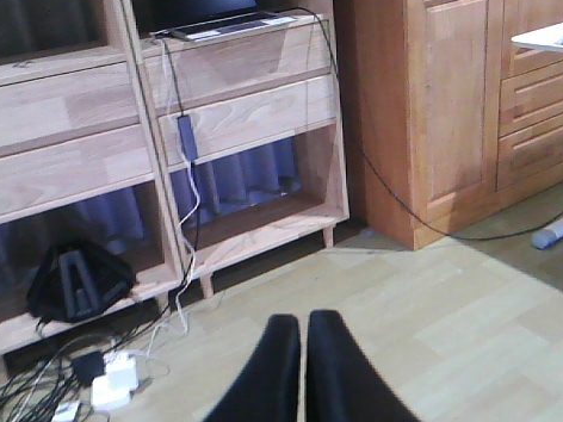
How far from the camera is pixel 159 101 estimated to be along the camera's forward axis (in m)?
1.525

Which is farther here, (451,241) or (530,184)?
(530,184)

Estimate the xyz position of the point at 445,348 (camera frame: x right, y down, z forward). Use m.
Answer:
(0.421, 0.354, 1.506)

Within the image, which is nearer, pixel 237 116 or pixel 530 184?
pixel 237 116

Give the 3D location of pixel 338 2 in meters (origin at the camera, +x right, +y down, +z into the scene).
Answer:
(0.178, -0.652, 1.837)

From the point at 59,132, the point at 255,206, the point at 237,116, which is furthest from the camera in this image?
the point at 255,206

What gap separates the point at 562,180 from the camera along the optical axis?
2287 mm

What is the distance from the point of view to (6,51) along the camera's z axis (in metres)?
1.659

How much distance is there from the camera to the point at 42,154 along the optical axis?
4.694 ft

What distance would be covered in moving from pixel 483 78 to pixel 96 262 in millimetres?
1305

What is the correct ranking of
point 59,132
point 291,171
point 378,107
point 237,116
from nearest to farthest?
point 59,132 → point 237,116 → point 378,107 → point 291,171

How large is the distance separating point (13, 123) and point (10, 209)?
0.208m

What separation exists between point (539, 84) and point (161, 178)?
133.6cm

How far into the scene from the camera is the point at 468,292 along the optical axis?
170.7 centimetres

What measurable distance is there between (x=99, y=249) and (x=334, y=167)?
77.9 cm

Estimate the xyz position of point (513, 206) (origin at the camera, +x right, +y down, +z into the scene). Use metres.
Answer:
(0.851, -0.015, 2.137)

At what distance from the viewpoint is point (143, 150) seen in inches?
60.91

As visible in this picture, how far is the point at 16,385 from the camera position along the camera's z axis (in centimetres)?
160.0

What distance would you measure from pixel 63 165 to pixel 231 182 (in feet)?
2.567

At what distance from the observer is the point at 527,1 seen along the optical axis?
6.070 ft

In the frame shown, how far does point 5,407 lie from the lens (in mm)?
1530

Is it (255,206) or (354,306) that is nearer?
(354,306)

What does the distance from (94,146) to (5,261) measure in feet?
1.996
